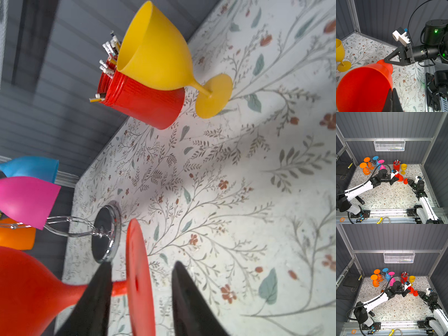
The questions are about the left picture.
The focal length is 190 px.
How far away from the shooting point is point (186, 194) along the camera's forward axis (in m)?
0.330

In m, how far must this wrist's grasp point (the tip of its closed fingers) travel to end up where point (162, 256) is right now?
0.262

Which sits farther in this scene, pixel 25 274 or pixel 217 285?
pixel 217 285

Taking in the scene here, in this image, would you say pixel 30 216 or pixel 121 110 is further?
pixel 121 110

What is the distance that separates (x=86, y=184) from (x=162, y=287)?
579 millimetres

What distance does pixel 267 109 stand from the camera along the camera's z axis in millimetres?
262

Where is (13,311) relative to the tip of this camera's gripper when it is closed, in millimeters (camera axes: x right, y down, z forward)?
(-73, 28, 3)

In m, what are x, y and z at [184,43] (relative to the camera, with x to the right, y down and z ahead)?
(0.020, -0.152, 0.248)

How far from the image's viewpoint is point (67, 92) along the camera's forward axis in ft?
1.763

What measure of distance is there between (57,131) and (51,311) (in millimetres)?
690

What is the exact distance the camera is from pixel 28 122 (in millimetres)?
608

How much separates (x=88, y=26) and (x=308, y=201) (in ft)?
1.670

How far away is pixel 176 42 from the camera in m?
0.236

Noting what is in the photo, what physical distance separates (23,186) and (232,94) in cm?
37.7

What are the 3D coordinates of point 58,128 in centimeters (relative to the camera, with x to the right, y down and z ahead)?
(-40.9, -14.0, 64.7)

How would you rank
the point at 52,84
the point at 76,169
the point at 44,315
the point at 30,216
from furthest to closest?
1. the point at 76,169
2. the point at 52,84
3. the point at 30,216
4. the point at 44,315

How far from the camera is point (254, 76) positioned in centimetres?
28.8

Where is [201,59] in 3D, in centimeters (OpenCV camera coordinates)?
(6.5, -20.6, 39.0)

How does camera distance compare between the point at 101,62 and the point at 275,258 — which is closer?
the point at 275,258

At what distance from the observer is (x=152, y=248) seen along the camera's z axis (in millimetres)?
363

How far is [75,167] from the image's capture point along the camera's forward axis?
2.881ft

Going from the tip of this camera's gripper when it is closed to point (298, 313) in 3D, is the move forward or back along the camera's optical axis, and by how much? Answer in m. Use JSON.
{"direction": "forward", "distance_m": 0.099}

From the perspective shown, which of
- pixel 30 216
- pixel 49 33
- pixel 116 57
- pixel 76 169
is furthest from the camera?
pixel 76 169

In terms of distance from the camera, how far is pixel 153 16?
0.687 ft

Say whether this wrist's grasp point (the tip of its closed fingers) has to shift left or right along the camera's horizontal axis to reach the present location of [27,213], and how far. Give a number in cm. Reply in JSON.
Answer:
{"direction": "left", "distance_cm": 22.9}

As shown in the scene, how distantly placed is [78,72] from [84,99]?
0.091 meters

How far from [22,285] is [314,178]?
26.1 cm
